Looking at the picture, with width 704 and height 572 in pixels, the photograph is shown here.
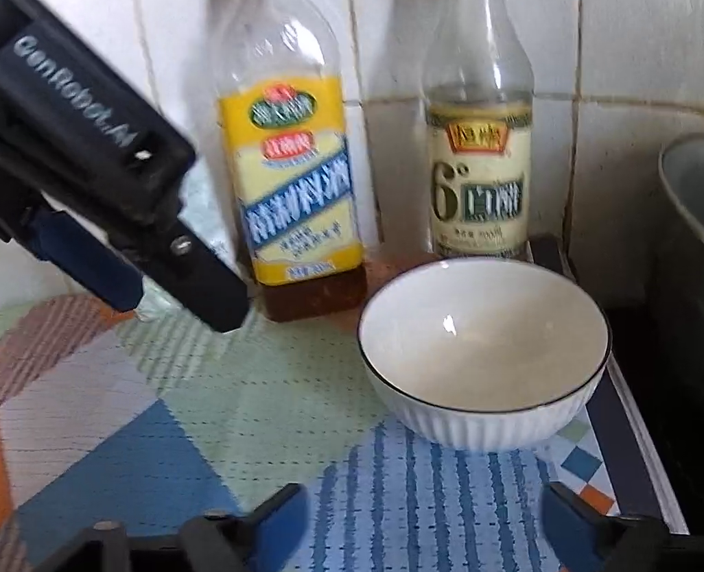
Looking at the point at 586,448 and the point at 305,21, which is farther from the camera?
the point at 305,21

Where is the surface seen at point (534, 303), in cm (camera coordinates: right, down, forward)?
(9.5, 0.8, 26.1)

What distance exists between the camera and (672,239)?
0.750 feet

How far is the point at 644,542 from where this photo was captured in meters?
0.069

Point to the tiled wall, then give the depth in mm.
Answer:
(669, 25), 281 mm

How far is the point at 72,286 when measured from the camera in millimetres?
448

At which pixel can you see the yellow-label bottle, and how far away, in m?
[288,175], 0.303 m

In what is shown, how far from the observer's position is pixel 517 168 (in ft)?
0.933

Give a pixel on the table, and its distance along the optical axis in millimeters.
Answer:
[86, 422], 301 millimeters

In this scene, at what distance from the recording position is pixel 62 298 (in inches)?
17.71

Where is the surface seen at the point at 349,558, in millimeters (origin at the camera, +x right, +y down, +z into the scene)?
(-3, 115, 200)

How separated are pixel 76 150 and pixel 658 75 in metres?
0.364

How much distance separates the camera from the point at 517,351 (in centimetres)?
25.7

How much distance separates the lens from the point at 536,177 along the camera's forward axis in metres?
0.359

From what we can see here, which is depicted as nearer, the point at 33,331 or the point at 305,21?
the point at 305,21

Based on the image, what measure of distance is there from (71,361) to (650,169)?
467 mm

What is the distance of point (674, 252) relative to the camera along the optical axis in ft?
0.749

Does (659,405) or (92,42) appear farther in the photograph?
(92,42)

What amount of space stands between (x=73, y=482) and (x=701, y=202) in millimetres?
416

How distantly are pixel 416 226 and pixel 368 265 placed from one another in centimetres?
4.7

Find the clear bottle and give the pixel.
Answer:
(477,129)
